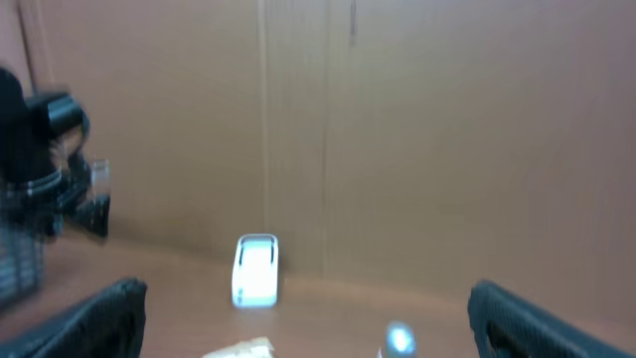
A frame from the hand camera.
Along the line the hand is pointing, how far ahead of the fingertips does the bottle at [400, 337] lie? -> Roughly 16.7 cm
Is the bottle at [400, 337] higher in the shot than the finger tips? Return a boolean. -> False
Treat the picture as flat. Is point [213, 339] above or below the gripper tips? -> Below
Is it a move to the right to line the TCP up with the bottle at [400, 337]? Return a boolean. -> True
